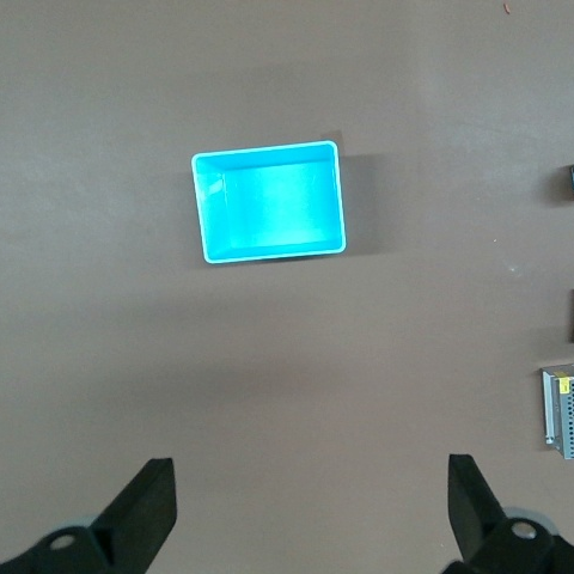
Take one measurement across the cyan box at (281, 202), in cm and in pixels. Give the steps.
Real size ≈ 15.7 cm
Edges: (197, 211), (341, 196)
Apparent size = √((341 - 197)² + (211 - 196)²) = 145 px
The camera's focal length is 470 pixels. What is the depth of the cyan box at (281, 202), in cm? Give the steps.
Depth = focal length × real size / apparent size = 470 × 15.7 / 145 = 50.9 cm
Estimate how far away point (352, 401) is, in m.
0.561
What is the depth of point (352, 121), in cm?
50.9
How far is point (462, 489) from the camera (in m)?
0.131
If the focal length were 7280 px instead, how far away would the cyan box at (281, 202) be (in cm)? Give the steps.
Depth = focal length × real size / apparent size = 7280 × 15.7 / 145 = 788.2 cm
